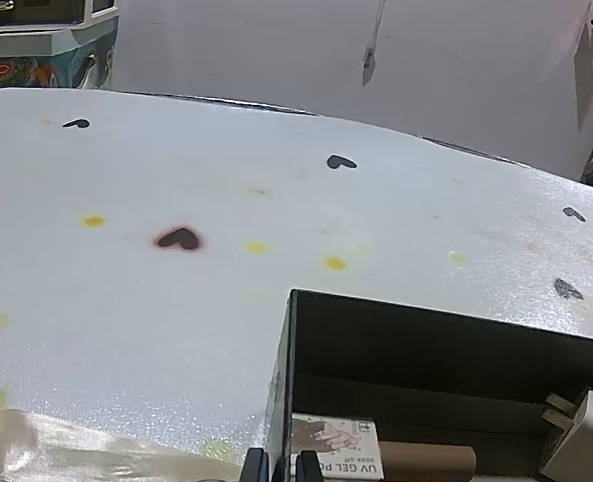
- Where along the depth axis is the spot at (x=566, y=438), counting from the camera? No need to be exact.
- Estimated at 209 mm.
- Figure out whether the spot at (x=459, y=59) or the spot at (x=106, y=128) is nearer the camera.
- The spot at (x=106, y=128) is closer to the camera.
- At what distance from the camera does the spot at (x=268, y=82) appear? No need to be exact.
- Looks like 1156 mm.
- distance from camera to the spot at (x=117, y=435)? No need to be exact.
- Estimated at 194 mm.
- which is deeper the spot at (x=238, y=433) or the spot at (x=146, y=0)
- The spot at (x=146, y=0) sits farther back.
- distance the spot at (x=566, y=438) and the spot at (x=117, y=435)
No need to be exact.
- It comes to 199 mm.
